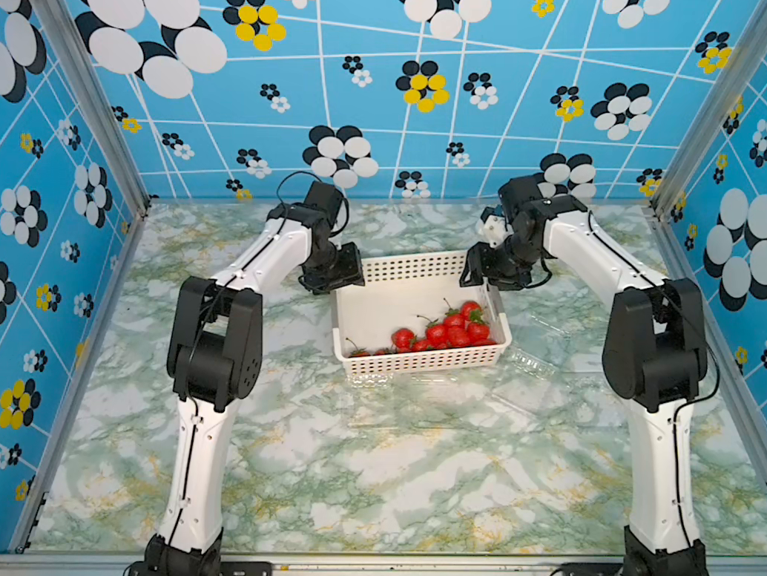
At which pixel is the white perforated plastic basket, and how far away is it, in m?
(409, 312), 1.046 m
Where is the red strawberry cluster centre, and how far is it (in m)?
(453, 332), 0.975 m
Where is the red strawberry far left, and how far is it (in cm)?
(403, 338), 97.5 cm
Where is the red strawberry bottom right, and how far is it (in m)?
(478, 333), 0.985 m
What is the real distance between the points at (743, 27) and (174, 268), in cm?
114.0
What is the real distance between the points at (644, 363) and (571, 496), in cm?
35.3
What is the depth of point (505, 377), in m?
0.963
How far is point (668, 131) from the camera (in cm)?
111.4
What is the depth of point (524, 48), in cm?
99.1
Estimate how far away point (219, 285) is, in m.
0.620
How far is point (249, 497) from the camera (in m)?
0.838
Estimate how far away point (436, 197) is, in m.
1.263
